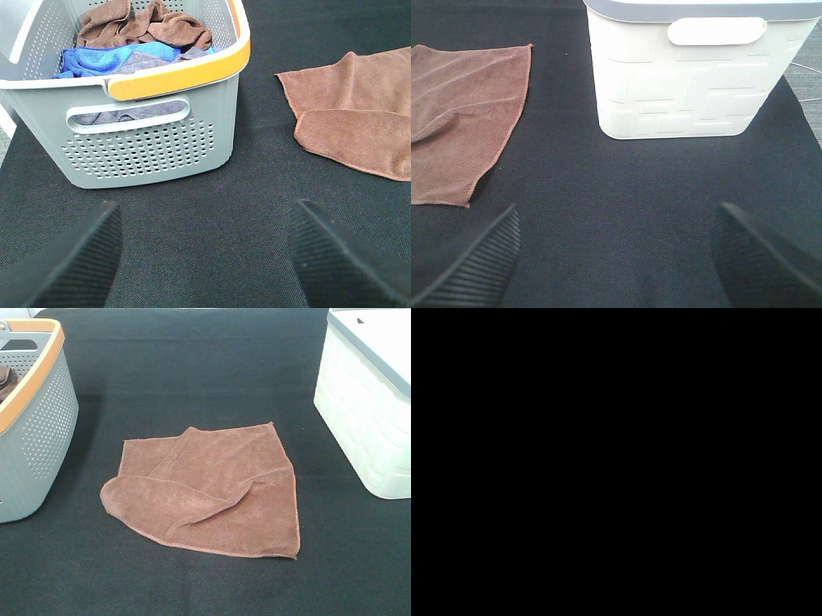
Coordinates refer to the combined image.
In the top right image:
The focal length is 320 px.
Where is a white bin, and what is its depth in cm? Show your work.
Position in the image: (694, 82)
Edge pixels: (594, 70), (785, 70)
Size in pixels = 785 − 594 = 191 px
Real size ≈ 21.4 cm
Distance = focal length × real size ÷ size in pixels = 320 × 21.4 ÷ 191 = 35.9 cm
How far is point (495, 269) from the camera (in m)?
0.09
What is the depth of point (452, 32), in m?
0.58
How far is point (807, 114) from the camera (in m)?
0.50
